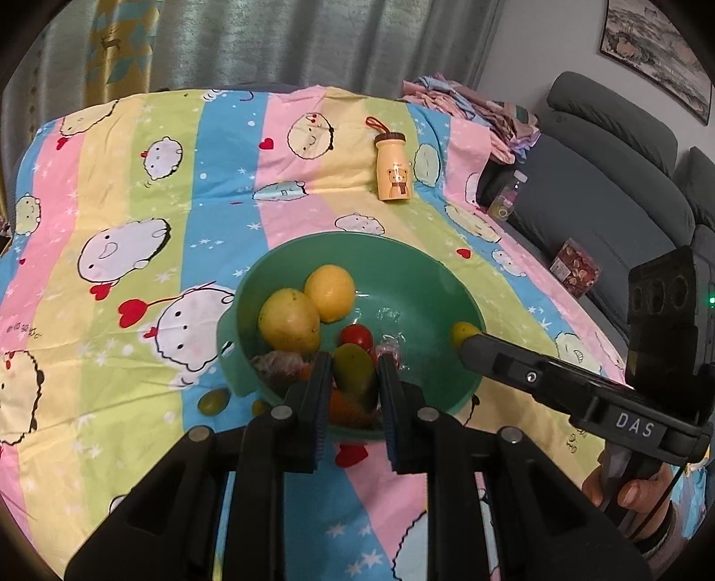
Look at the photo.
Query: Judging from the image, how far is the spot at pixel (203, 316) from the spot at pixel (162, 129)? Report lengths in cm.
Result: 35.4
Query: How far does the small oblong green fruit @ (352, 373) lie from the point of view of this shot? Report lengths in cm.
Result: 11.3
Query: how far away is the striped cartoon-print cotton sheet @ (134, 188) from the camera in this shot
Report lengths in cm.
Result: 33.2
Query: I need to know: is the spot at pixel (157, 313) nearer the camera than the spot at pixel (162, 129) is?
Result: yes
Query: Calculate the distance from the spot at pixel (178, 330) to the striped cartoon-print cotton sheet @ (134, 188). Report lengths in cm.
Result: 31.8
